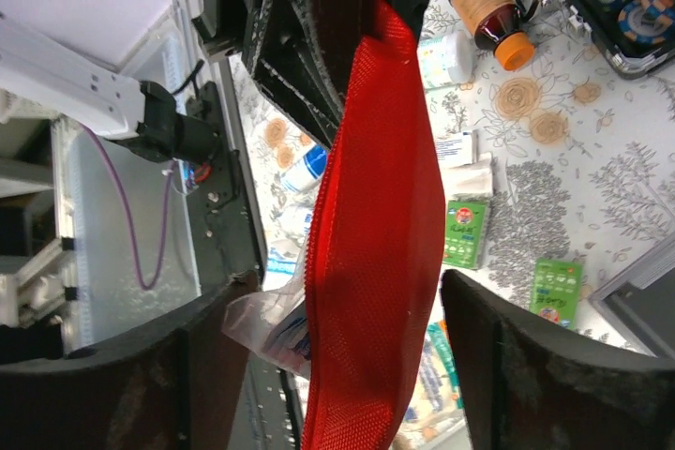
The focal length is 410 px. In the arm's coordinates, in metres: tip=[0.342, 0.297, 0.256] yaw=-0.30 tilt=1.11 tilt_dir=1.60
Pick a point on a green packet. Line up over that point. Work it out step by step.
Green packet: at (559, 274)
Going straight down, the gripper lands at: (510, 281)
Gap right in the image ≈ 0.042 m
Gap up in the image ≈ 0.004 m
Image right, in the arm's axes = (cos(yaw), sin(yaw)) = (cos(-0.30), sin(-0.30)) = (0.955, -0.296)
Image up, in the arm's axes = (-sin(yaw), cos(yaw)) = (0.296, 0.955)
Move = gap right × image right + gap up × image up = 0.042 × (0.955, -0.296) + 0.004 × (0.296, 0.955) = (0.041, -0.009) m
New position = tip + move = (0.342, 0.297) + (0.041, -0.009) = (0.383, 0.288) m
Distance to move = √(0.041² + (-0.009)²) = 0.042 m
Lined up before moving (within 0.02 m)? 0.042 ≥ 0.02, so no
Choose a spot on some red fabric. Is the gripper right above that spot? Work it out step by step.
Red fabric: at (376, 238)
Going straight down, the gripper lands at: (510, 281)
Gap right in the image ≈ 0.027 m (measured parallel to the ground, though from here the point appears left of the landing spot)
Gap up in the image ≈ 0.010 m
Image right, in the arm's axes = (cos(yaw), sin(yaw)) = (cos(-0.30), sin(-0.30)) = (0.955, -0.296)
Image up, in the arm's axes = (-sin(yaw), cos(yaw)) = (0.296, 0.955)
Move = gap right × image right + gap up × image up = 0.027 × (0.955, -0.296) + 0.010 × (0.296, 0.955) = (0.029, 0.002) m
New position = tip + move = (0.342, 0.297) + (0.029, 0.002) = (0.371, 0.299) m
Distance to move = √(0.029² + 0.002²) = 0.029 m
Lined up (within 0.02 m)? 0.029 ≥ 0.02, so no
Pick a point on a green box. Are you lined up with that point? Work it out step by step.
Green box: at (465, 224)
Going straight down, the gripper lands at: (510, 281)
Gap right in the image ≈ -0.033 m
Gap up in the image ≈ 0.052 m
Image right, in the arm's axes = (cos(yaw), sin(yaw)) = (cos(-0.30), sin(-0.30)) = (0.955, -0.296)
Image up, in the arm's axes = (-sin(yaw), cos(yaw)) = (0.296, 0.955)
Move = gap right × image right + gap up × image up = -0.033 × (0.955, -0.296) + 0.052 × (0.296, 0.955) = (-0.016, 0.059) m
New position = tip + move = (0.342, 0.297) + (-0.016, 0.059) = (0.326, 0.356) m
Distance to move = √((-0.016)² + 0.059²) = 0.061 m
Lined up (within 0.02 m)? 0.061 ≥ 0.02, so no
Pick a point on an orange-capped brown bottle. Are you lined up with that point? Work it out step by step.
Orange-capped brown bottle: at (501, 39)
Going straight down, the gripper lands at: (510, 281)
Gap right in the image ≈ 0.014 m (measured parallel to the ground, though from here the point appears left of the landing spot)
Gap up in the image ≈ 0.205 m
Image right, in the arm's axes = (cos(yaw), sin(yaw)) = (cos(-0.30), sin(-0.30)) = (0.955, -0.296)
Image up, in the arm's axes = (-sin(yaw), cos(yaw)) = (0.296, 0.955)
Move = gap right × image right + gap up × image up = 0.014 × (0.955, -0.296) + 0.205 × (0.296, 0.955) = (0.074, 0.192) m
New position = tip + move = (0.342, 0.297) + (0.074, 0.192) = (0.416, 0.489) m
Distance to move = √(0.074² + 0.192²) = 0.206 m
Lined up (within 0.02 m)? 0.206 ≥ 0.02, so no
